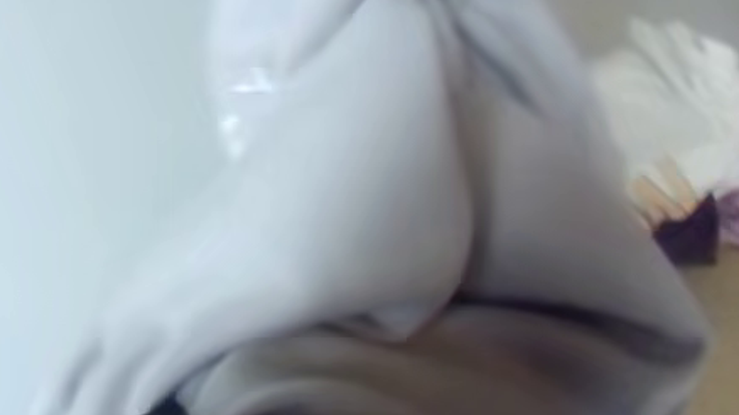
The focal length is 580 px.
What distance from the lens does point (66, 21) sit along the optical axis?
0.47 metres

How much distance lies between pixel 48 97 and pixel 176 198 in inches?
6.24

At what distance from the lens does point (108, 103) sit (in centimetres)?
49.7

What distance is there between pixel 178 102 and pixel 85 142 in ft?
0.33

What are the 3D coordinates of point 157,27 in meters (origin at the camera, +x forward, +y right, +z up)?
(0.523, -0.197, 0.180)

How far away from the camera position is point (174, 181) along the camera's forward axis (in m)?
0.54

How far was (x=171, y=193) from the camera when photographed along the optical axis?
1.770 ft

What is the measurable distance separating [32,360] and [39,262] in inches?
3.61

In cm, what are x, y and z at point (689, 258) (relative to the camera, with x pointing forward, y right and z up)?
(49.8, 31.2, -3.9)

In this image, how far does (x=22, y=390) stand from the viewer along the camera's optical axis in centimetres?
43.7

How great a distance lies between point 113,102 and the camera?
1.642ft

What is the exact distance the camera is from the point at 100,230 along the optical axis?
493mm

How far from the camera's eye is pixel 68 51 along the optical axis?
46.9 cm

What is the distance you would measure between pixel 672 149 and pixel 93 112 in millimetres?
534

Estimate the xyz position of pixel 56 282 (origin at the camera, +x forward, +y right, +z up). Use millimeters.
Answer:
(464, -278, -66)

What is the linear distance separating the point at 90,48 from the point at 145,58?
56 millimetres

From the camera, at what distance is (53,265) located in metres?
0.46
